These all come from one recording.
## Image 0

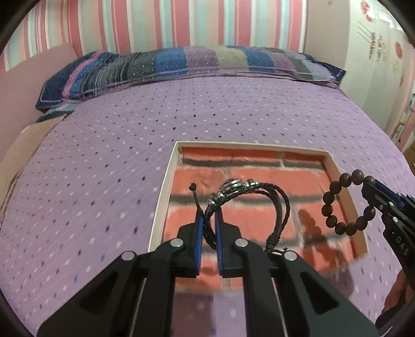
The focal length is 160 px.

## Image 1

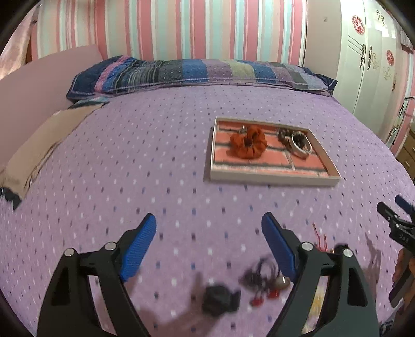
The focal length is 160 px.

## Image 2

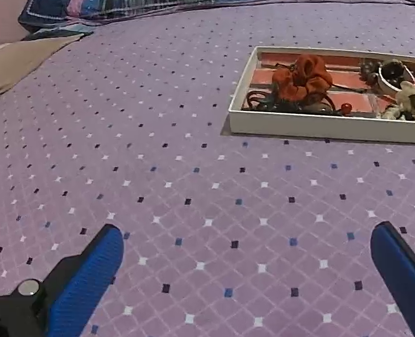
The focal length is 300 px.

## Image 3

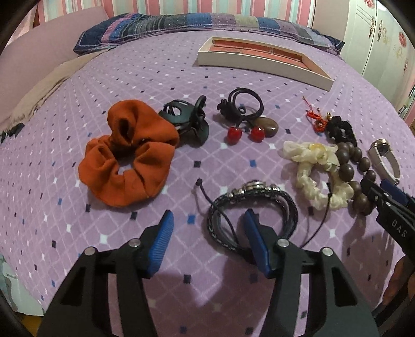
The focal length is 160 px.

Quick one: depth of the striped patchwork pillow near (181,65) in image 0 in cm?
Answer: approximately 68.4 cm
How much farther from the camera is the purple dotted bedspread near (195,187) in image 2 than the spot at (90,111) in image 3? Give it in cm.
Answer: 12.4 cm
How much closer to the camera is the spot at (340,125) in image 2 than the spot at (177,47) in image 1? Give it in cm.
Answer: 88.6 cm
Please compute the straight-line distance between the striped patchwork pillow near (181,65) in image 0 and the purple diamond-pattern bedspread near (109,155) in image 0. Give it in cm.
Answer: approximately 62.3 cm
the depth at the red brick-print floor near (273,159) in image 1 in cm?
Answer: approximately 39.0 cm
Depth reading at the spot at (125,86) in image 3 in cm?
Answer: approximately 25.8 cm
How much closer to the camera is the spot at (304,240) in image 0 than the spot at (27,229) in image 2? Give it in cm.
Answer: 11.9 cm
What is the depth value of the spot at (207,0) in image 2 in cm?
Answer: approximately 102.0 cm
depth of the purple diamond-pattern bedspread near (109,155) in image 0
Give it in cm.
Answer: approximately 33.2 cm
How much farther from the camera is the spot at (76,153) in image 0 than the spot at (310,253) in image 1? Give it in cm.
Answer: 28.2 cm
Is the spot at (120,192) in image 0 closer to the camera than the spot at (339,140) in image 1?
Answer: yep
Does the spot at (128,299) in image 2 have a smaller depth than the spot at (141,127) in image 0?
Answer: yep
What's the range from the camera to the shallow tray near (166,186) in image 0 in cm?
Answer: approximately 23.9 cm
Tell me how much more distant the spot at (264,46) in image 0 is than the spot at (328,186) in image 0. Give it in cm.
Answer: approximately 82.3 cm
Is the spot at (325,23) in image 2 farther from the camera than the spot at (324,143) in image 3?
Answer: yep
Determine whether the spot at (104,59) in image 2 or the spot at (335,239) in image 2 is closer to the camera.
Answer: the spot at (335,239) in image 2
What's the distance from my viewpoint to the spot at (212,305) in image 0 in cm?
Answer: approximately 14.4 cm
